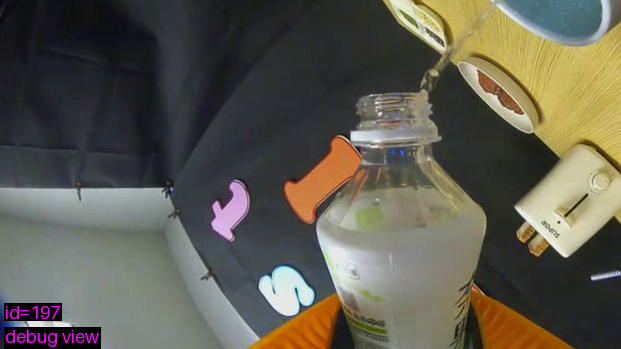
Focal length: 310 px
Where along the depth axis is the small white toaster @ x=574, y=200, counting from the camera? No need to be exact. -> ~281 millimeters.
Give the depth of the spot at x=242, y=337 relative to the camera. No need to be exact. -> ~2096 millimeters.
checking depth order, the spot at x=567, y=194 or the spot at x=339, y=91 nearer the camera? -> The spot at x=567, y=194.
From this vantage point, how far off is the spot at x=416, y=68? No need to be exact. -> ~717 millimeters.
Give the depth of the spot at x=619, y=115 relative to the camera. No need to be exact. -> ~173 millimeters.
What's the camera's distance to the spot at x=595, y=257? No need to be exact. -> ~437 millimeters.
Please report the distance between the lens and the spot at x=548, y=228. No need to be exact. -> ~303 millimeters.
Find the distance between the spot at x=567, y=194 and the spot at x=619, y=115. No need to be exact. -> ~155 millimeters.
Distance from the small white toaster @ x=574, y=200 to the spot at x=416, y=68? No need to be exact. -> ~567 millimeters.
